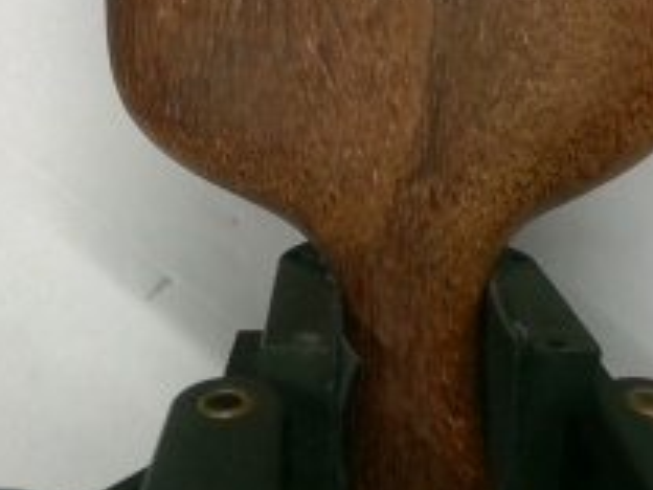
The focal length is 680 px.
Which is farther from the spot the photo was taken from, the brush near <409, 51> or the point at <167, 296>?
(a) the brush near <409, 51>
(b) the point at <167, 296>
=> b
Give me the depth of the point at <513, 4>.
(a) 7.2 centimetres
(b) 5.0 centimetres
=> a
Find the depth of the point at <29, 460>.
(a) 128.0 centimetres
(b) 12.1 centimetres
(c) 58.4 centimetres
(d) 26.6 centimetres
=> b
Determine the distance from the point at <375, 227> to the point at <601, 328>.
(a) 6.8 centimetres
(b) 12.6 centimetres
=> a
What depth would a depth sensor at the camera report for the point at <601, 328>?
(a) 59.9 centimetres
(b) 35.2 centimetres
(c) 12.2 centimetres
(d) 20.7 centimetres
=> c
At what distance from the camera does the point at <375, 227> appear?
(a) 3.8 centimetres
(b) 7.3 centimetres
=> b
